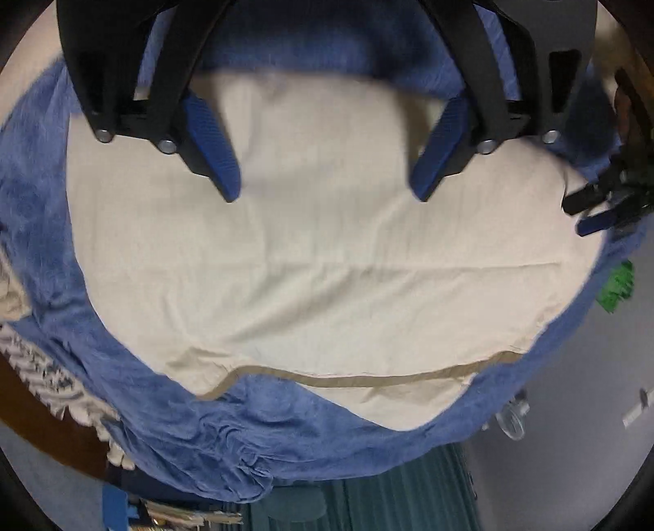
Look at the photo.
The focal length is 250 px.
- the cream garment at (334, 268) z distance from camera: 14.0 cm.
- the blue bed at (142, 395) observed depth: 31.2 cm.
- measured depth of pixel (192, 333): 18.0 cm.
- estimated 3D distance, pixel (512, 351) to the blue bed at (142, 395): 63.1 cm.
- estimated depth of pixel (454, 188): 11.4 cm.
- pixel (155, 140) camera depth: 6.3 cm.
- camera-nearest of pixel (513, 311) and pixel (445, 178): Pixel (445, 178).
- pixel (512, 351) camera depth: 30.2 cm.
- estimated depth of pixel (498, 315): 19.1 cm.
